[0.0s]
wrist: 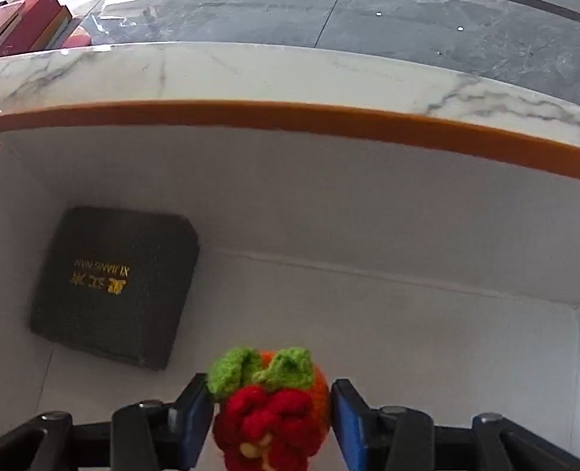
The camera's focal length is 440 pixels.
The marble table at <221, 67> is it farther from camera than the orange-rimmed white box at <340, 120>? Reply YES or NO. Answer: YES
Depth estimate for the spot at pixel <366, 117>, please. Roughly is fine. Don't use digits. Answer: one hundred twenty millimetres
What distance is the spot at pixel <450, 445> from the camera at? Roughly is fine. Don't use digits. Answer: eighty-one millimetres
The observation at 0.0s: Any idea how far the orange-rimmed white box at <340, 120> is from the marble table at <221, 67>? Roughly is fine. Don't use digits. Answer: two hundred twenty-three millimetres
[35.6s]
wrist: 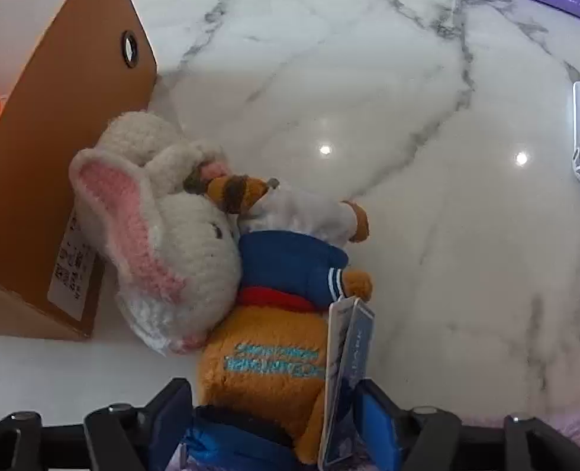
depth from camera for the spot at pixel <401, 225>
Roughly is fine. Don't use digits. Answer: two hundred thirty-four millimetres
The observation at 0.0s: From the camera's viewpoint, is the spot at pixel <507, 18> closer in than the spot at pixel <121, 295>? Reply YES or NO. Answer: NO
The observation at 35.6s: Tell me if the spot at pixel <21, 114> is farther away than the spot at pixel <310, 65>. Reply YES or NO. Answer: NO
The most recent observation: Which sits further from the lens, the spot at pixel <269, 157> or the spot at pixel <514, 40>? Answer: the spot at pixel <514, 40>
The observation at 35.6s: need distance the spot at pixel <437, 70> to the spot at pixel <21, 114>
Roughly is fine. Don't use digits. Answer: two hundred fifty-eight millimetres
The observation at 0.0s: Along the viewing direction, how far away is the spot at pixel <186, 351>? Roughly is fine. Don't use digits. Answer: two hundred six millimetres
